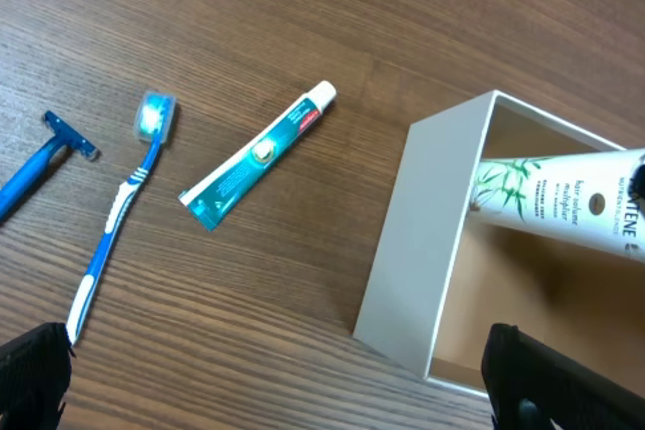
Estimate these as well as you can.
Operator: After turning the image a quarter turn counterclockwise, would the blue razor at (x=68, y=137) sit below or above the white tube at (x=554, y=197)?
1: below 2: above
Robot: 1: below
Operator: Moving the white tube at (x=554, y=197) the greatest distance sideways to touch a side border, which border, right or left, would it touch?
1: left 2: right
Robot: 1: left
